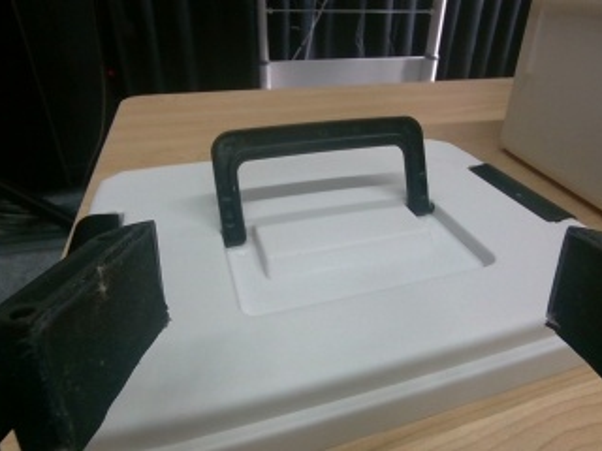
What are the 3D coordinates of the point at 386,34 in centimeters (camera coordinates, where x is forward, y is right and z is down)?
(200.2, 42.5, -94.7)

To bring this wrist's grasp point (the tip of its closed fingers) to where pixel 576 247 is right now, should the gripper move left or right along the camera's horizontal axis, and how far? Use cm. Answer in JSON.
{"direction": "right", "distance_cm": 4.2}

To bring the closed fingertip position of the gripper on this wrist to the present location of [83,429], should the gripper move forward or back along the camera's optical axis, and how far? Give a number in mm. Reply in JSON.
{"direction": "back", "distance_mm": 46}

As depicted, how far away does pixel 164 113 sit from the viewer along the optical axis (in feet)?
1.406

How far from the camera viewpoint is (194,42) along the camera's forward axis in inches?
69.51

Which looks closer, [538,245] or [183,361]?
[183,361]

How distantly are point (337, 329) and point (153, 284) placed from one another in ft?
0.234

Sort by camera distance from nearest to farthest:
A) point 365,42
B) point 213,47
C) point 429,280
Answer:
point 429,280, point 213,47, point 365,42

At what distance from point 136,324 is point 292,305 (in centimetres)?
7.9

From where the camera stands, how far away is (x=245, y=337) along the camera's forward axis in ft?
0.457

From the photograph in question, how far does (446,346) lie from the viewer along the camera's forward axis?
0.445 ft

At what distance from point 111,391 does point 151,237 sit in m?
0.032

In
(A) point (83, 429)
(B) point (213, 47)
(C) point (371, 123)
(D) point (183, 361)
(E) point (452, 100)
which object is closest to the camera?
(A) point (83, 429)

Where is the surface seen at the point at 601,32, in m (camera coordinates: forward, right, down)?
(0.245, 0.187, -0.120)

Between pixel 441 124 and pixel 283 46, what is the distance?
1.694 meters

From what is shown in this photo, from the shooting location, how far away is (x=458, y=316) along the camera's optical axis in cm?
14.6

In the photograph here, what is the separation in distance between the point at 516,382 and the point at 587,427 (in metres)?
0.025

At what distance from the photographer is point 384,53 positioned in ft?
6.708

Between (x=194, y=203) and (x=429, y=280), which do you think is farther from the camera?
(x=194, y=203)

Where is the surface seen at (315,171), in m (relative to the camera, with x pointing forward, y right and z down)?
(0.248, 0.009, -0.032)

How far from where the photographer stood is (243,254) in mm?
185

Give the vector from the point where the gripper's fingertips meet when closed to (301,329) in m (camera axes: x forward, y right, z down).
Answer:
(0.029, -0.014, 0.029)

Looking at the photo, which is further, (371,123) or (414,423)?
(371,123)

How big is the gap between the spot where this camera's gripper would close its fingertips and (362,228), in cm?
8.3

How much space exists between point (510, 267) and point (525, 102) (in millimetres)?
217

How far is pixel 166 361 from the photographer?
0.130m

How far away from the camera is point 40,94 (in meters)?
1.486
